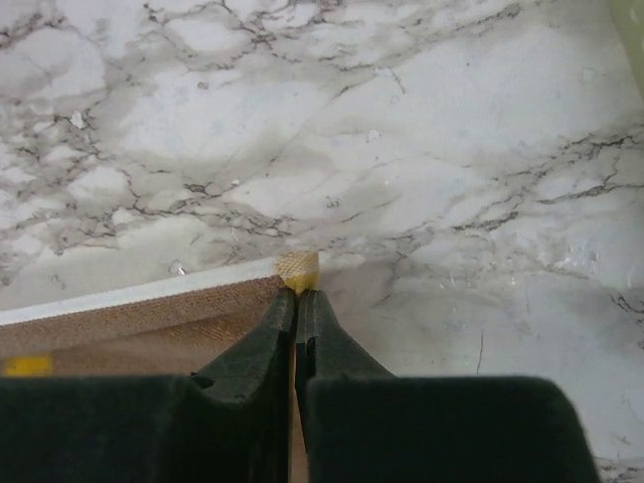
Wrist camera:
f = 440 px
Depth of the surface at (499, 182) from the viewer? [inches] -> 8.2 inches
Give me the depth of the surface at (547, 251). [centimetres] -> 20.0 centimetres
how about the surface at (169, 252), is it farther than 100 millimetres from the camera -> Yes
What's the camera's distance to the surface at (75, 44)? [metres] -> 0.282 metres
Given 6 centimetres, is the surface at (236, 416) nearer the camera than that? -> Yes
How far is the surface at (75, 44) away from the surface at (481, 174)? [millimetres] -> 266 millimetres
